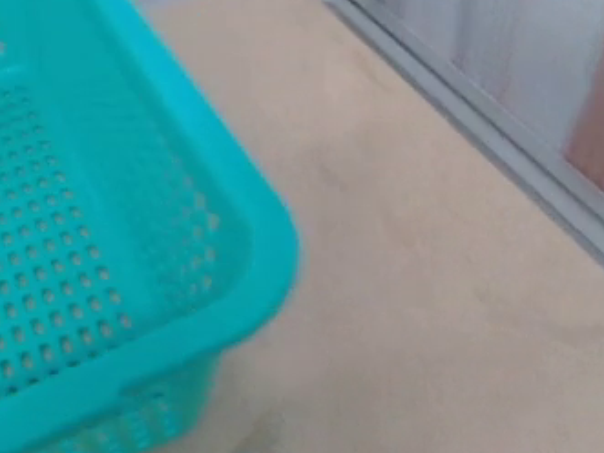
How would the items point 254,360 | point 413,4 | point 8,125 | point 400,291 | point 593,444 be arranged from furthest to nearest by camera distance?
point 413,4 > point 8,125 > point 400,291 > point 254,360 > point 593,444

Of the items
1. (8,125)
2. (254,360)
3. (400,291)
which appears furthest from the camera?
(8,125)

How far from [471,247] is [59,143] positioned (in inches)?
8.67

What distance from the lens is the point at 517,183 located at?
1.281 ft

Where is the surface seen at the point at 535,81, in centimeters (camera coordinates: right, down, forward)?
(12.9, -8.1, 43.3)

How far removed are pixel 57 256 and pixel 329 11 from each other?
249mm

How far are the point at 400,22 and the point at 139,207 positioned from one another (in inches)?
11.32

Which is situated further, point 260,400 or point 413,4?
point 413,4

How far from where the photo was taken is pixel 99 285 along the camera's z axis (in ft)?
1.032

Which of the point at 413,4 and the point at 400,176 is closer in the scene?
the point at 400,176

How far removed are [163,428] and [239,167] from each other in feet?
0.322

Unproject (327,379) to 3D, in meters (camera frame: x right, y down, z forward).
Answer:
(0.010, 0.061, 0.287)

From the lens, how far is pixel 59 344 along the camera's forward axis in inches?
11.60

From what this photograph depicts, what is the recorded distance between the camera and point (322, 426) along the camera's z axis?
27.2 cm

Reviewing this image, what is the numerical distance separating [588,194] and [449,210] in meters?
0.095

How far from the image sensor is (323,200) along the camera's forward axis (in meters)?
0.355

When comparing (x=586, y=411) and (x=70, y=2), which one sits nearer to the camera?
(x=586, y=411)

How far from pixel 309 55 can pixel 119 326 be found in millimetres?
217

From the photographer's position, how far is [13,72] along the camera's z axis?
42.9cm

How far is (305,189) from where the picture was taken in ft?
1.181

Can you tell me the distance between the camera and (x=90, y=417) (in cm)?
16.3

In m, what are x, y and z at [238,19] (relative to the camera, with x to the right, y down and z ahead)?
(-0.042, -0.132, 0.468)

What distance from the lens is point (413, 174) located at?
36.8cm
